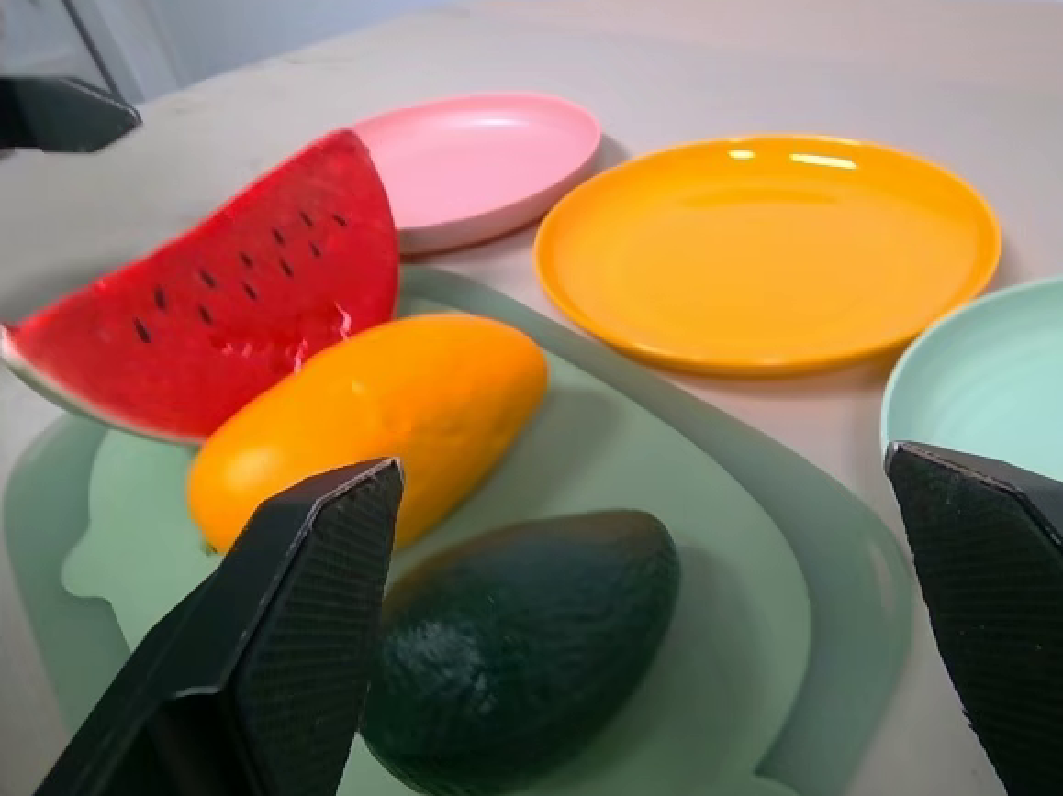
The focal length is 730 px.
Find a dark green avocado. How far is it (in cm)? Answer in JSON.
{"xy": [524, 633], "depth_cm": 13.6}
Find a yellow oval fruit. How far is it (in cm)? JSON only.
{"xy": [437, 393], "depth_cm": 19.9}
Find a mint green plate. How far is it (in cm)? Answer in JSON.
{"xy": [1047, 376], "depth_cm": 21.8}
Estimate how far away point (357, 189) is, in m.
0.292
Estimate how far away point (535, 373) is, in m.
0.229
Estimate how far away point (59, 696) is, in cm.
19.1
